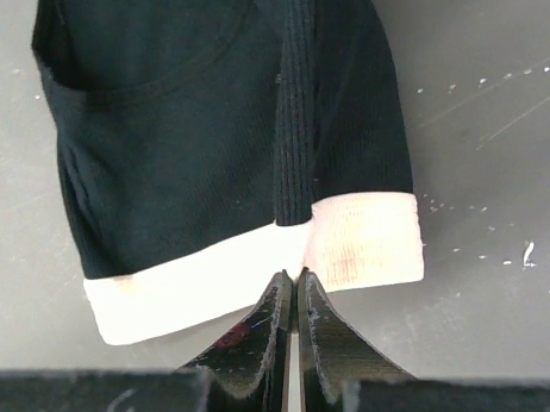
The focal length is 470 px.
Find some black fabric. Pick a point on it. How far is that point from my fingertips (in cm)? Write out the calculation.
Where the fingertips would meet: at (296, 284), depth ~ 14.9 cm
Black fabric: at (217, 64), depth ~ 22.4 cm
Ahead = object depth - fingertip depth = 22.4 - 14.9 = 7.5 cm
Right of the fingertips ~ -4.0 cm
Down from the fingertips ~ -9.5 cm
Total distance = sqrt(ahead**2 + right**2 + down**2) = sqrt(7.5**2 + (-4.0)**2 + (-9.5)**2) = 12.7 cm
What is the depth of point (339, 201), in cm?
19.2
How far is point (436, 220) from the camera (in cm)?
22.5
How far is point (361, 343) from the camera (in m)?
0.091
